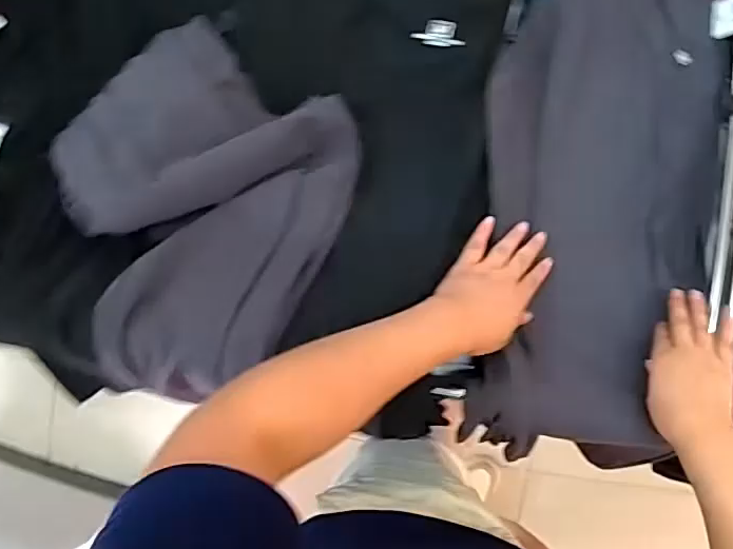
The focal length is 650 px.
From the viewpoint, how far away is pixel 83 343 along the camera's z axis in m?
0.605

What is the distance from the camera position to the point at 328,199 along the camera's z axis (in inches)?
25.95

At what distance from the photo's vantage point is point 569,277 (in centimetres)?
65.7

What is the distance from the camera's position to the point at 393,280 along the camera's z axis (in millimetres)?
611

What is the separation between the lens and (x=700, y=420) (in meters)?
0.489

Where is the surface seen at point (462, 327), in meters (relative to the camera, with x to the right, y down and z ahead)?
(0.080, 0.044, 0.537)

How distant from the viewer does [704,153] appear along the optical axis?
25.61 inches

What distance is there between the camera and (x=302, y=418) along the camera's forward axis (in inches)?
16.35

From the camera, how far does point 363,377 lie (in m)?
0.466

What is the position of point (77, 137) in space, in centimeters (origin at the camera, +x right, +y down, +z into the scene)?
(-32.2, -15.4, 65.8)

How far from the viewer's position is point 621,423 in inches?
23.22

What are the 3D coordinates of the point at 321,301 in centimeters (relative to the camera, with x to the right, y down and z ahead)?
(-4.2, 2.5, 60.6)
